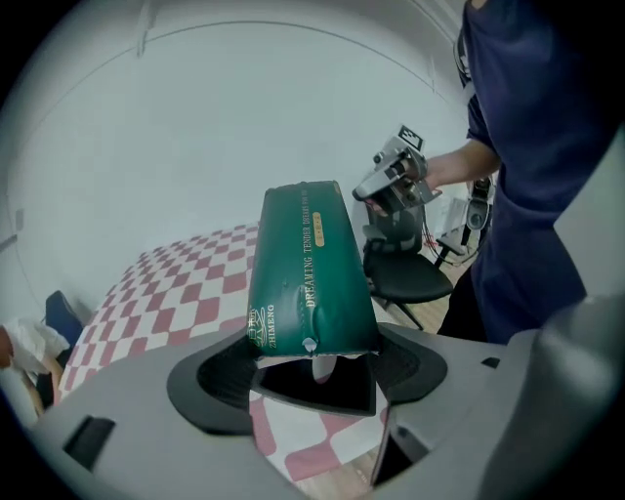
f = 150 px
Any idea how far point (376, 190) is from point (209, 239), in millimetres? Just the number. 809
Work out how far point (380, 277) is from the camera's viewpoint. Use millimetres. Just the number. 812
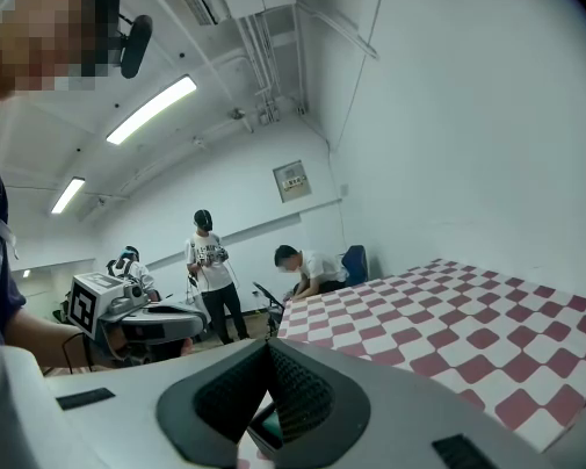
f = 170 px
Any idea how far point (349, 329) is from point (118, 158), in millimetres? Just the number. 3830
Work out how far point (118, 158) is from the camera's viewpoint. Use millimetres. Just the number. 2036
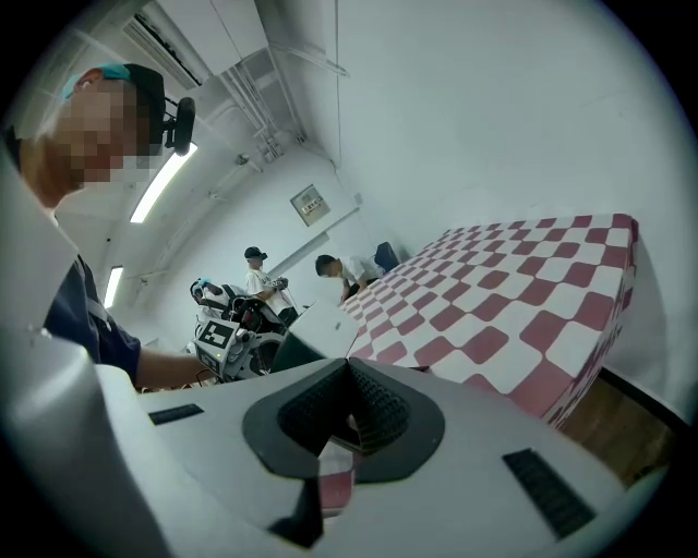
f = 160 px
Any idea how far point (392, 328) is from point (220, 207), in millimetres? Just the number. 3441
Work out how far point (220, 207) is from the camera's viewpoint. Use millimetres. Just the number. 2422
